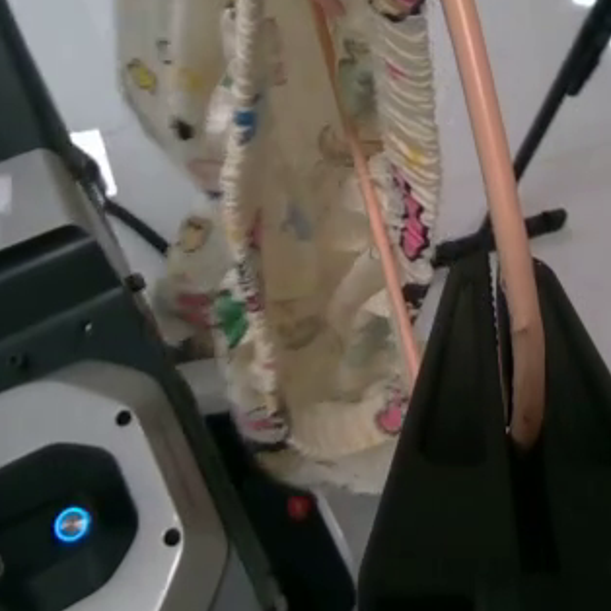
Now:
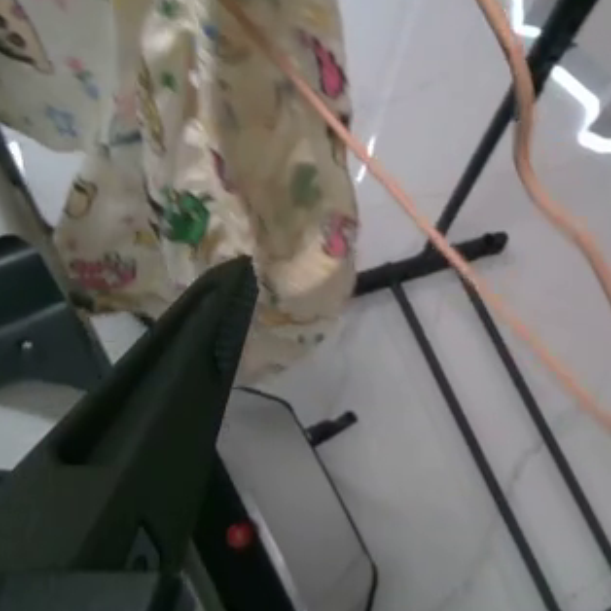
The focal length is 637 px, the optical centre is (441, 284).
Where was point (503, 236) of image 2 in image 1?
[561, 213]
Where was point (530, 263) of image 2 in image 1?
[587, 242]
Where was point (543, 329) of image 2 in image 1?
[601, 309]
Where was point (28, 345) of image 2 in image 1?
[89, 327]
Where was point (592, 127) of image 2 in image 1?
out of view
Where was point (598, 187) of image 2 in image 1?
out of view
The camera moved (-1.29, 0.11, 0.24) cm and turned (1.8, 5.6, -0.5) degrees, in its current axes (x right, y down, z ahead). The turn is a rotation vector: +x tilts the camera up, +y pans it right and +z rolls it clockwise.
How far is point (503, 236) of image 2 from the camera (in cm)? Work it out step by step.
Match in image 1: (561, 213)
Lens distortion: small
With the camera's turn undone = (561, 213) rotated by (-1.8, -5.6, 0.5) degrees = (498, 235)
Disparity in x = 498 − 503 = -5 px, too small to triangulate
Estimated depth ≈ 131.5 cm
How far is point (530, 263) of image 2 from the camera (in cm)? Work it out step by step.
Match in image 1: (587, 242)
Lens distortion: small
With the camera's turn undone = (587, 242) rotated by (-1.8, -5.6, 0.5) degrees = (523, 264)
Disparity in x = 523 − 530 = -7 px, too small to triangulate
Estimated depth ≈ 134.7 cm
